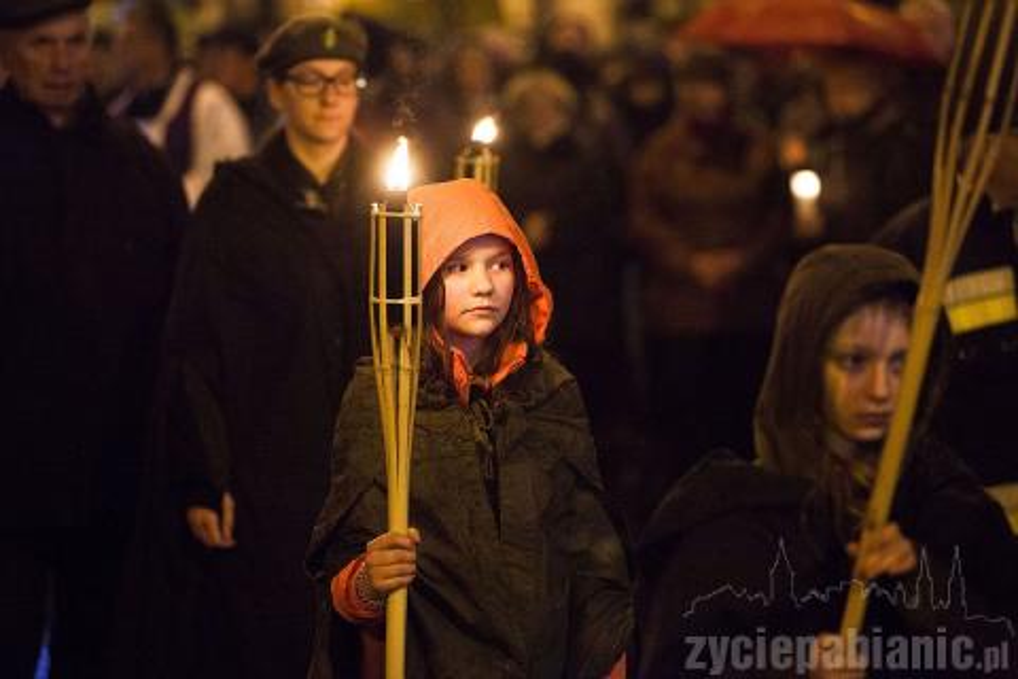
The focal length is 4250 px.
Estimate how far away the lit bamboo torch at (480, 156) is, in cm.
1109.9
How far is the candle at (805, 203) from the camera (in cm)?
1943.4
